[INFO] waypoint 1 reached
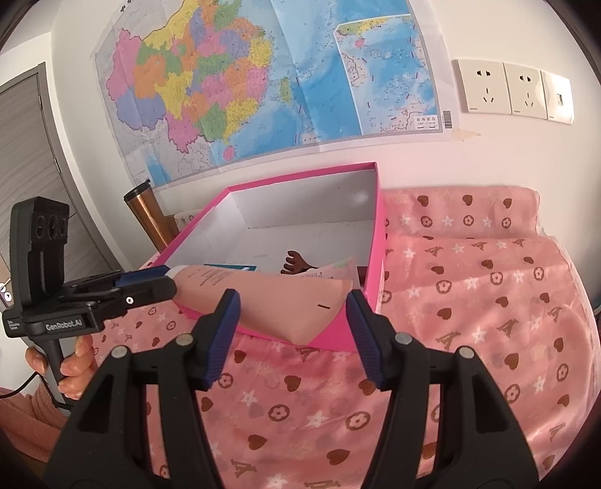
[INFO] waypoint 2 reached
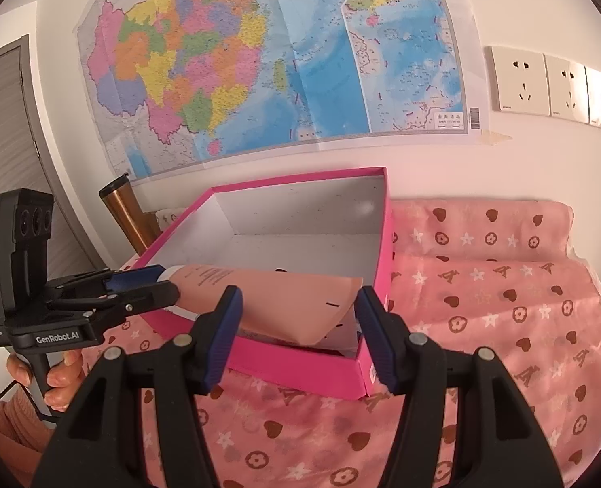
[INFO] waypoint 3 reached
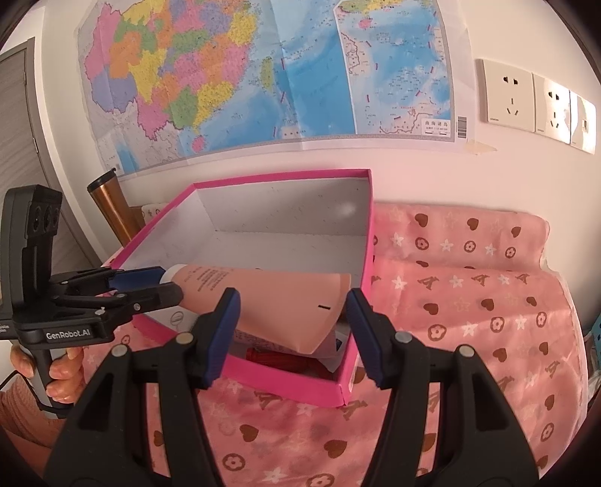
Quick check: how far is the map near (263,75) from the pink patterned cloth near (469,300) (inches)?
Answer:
Approximately 15.4 inches.
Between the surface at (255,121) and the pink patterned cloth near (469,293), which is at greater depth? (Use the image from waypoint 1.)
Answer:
The surface at (255,121).
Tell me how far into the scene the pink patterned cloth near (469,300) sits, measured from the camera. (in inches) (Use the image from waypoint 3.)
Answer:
Approximately 8.0 inches.
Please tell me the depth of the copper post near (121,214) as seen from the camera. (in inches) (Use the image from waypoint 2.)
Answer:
Approximately 17.9 inches.
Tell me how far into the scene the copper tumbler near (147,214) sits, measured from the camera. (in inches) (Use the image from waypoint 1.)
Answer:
Approximately 19.9 inches.
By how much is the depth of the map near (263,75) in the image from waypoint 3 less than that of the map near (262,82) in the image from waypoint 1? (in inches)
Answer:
2.9 inches.
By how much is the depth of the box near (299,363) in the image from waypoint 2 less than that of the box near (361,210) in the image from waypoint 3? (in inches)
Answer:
5.9 inches.
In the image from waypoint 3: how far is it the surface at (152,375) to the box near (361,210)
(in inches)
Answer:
Approximately 11.5 inches.
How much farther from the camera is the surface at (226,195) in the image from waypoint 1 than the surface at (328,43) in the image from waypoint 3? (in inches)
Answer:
9.3 inches.
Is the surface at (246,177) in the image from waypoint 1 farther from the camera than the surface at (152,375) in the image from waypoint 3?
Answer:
Yes.
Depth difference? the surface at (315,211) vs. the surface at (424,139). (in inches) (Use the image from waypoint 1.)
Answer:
Approximately 4.9 inches.
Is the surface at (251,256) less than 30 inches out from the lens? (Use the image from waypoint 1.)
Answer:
Yes.
